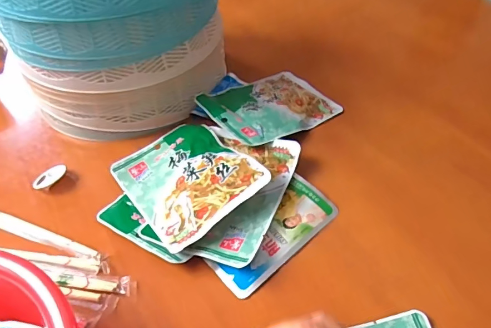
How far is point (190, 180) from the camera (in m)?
0.39
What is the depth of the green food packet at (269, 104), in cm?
47.8
